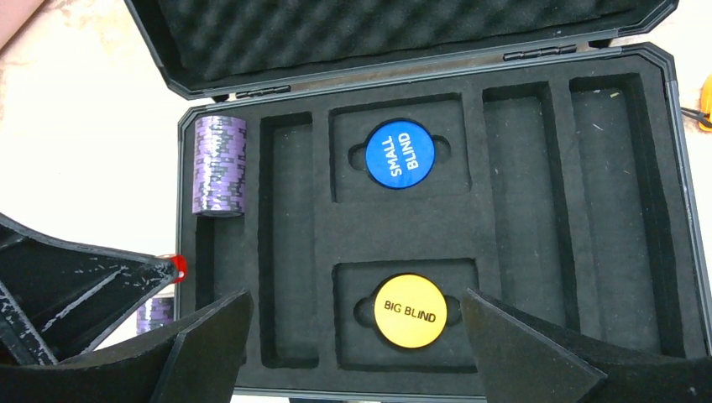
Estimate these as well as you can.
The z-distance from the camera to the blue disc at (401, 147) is 25.7 centimeters.
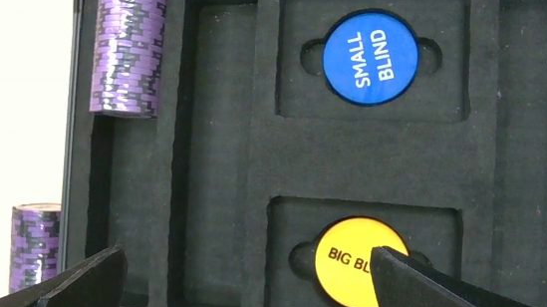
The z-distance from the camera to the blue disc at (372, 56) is 22.7 centimeters.
